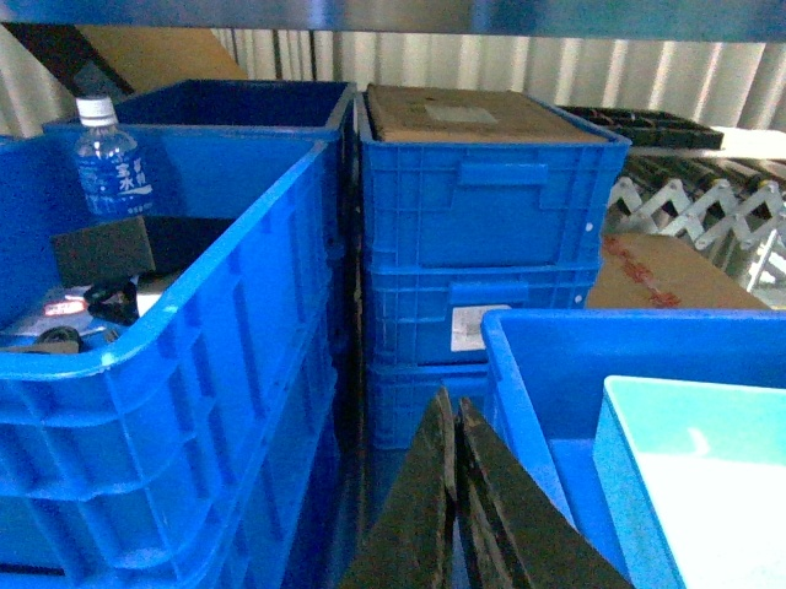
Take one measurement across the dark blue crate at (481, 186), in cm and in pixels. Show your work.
True size ~ 30.7 cm
Opposite edges: (362, 181), (608, 192)
Apparent size = sqrt((608 - 362)**2 + (192 - 181)**2) = 246 px
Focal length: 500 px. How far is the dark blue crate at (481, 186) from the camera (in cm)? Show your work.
Depth = focal length * true size / apparent size = 500 * 30.7 / 246 = 62.4 cm
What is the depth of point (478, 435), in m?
0.085
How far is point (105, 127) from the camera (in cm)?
48.1
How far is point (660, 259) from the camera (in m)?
1.009
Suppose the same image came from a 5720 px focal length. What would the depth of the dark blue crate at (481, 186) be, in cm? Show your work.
Depth = focal length * true size / apparent size = 5720 * 30.7 / 246 = 713.8 cm
